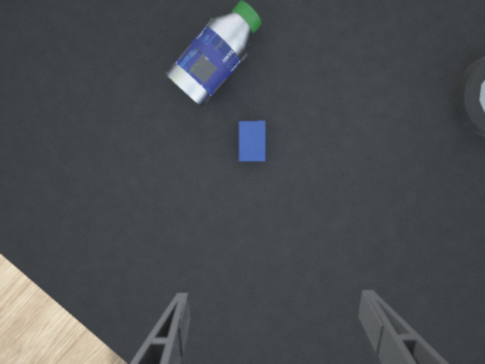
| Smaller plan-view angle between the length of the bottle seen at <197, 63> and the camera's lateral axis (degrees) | 48 |
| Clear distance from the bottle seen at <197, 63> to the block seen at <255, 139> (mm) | 40 |
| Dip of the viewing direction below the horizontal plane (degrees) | 84 |
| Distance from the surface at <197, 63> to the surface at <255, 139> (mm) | 99 |
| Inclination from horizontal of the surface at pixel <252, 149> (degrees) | 0 |
